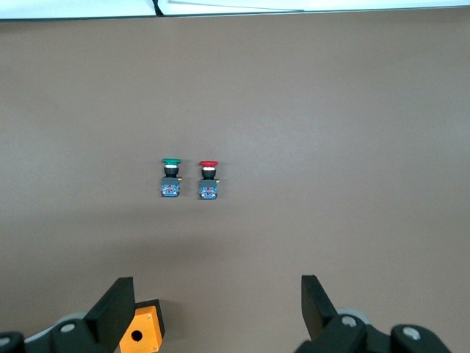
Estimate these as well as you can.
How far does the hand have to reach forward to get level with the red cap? 43.1 cm.
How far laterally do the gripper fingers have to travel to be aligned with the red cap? Left by 4.7 cm.
